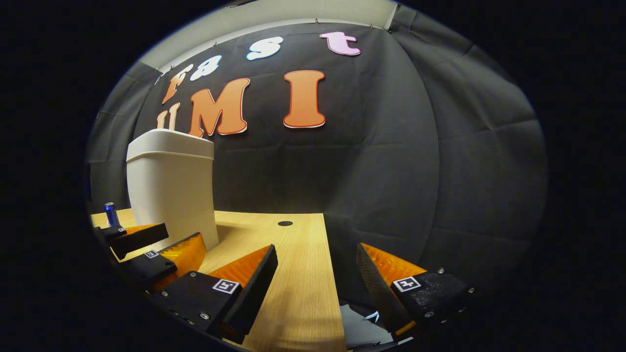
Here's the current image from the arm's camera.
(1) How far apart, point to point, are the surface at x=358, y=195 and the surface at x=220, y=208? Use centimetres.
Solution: Looks like 64.1 centimetres.
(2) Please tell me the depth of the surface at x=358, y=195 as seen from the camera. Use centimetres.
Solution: The surface at x=358, y=195 sits about 59.0 centimetres away.
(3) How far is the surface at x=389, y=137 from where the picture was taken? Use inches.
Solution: It's about 19.9 inches away.
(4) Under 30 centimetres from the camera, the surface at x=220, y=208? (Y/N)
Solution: N
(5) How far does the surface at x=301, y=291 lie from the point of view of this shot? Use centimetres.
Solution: 16.7 centimetres from the camera.
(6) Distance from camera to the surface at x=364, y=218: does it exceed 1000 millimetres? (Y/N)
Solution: N
